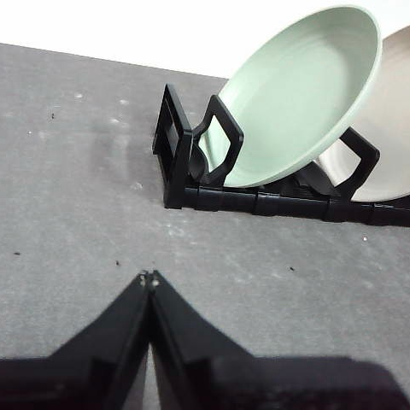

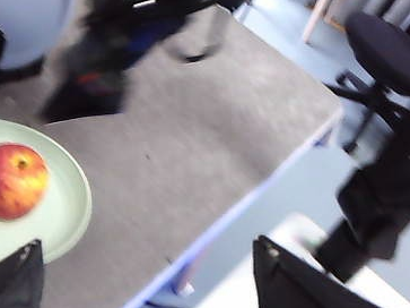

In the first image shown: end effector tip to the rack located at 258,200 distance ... 26.9 centimetres.
